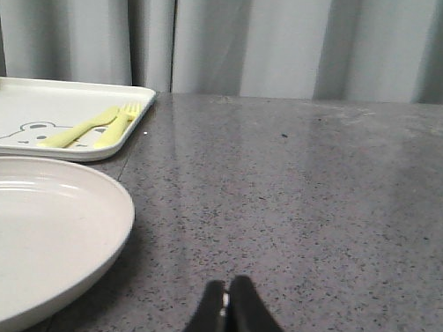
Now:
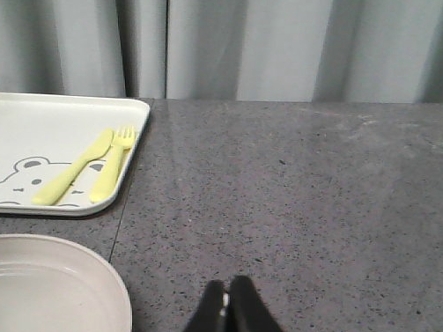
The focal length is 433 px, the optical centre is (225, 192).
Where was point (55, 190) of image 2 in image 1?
[59, 141]
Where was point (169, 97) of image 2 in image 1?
[174, 91]
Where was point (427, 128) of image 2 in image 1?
[426, 119]
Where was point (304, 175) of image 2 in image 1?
[306, 145]
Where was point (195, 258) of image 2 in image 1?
[197, 194]
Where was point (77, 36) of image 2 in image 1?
[89, 29]
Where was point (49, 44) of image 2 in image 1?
[61, 38]
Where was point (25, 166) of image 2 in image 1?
[31, 127]
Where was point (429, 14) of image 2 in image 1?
[423, 16]
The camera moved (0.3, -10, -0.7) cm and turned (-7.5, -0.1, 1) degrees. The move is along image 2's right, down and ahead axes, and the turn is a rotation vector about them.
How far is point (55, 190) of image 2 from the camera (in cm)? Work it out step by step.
In image 1: (59, 141)
Lens distortion: small
Without the rotation = (59, 141) rotated by (7.5, 0.1, -1) degrees = (55, 85)
Shift in y = 85 - 190 = -105 px
Pixels from centre = 85 - 192 = -107 px
Depth = (focal length × move down - pixels from centre × move ahead) / shift = (433 × (-10) - (-107) × (-0.7)) / (-105) = (-4330 - 74.9) / (-105) = -4404.9 / (-105) = 42.0 cm
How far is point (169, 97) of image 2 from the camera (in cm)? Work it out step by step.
In image 1: (174, 91)
Lens distortion: small
Without the rotation = (174, 91) rotated by (7.5, 0.1, -1) degrees = (170, 30)
Shift in y = 30 - 97 = -67 px
Pixels from centre = 30 - 192 = -162 px
Depth = (focal length × move down - pixels from centre × move ahead) / shift = (433 × (-10) - (-162) × (-0.7)) / (-67) = (-4330 - 113.4) / (-67) = -4443.4 / (-67) = 66.3 cm
